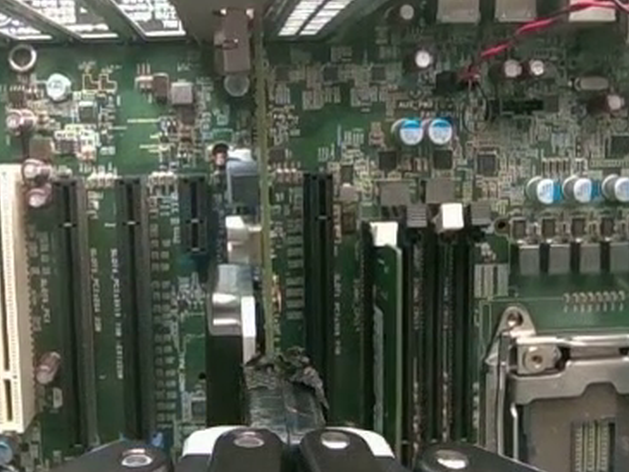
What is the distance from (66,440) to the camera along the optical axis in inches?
9.11

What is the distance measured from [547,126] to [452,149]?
3.3 cm

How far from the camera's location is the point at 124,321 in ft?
0.74

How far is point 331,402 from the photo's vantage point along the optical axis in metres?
0.24

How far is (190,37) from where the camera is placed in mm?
210

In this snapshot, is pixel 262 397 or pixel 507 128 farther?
pixel 507 128

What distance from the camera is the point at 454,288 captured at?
0.775ft

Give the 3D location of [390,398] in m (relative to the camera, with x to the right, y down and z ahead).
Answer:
(0.024, 0.051, 0.224)

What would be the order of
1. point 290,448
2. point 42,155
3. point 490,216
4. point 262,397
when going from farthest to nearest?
point 490,216, point 42,155, point 262,397, point 290,448

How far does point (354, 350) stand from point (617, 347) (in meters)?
0.09

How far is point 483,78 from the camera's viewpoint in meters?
0.23

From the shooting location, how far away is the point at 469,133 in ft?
0.76

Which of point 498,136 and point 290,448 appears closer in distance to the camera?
point 290,448

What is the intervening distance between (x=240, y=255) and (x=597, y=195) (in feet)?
0.44

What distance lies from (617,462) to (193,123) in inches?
7.44

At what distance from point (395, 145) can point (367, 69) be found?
0.088 feet

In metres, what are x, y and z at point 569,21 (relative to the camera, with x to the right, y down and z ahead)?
(0.075, -0.064, 0.204)

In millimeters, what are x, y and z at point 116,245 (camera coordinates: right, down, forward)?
(-66, 3, 223)

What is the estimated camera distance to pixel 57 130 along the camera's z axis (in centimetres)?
21.4

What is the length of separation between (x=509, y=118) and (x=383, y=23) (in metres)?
0.05

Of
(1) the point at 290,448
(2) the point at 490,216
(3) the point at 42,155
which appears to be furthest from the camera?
(2) the point at 490,216

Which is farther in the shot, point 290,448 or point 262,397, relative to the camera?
point 262,397

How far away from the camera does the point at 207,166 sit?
222 millimetres
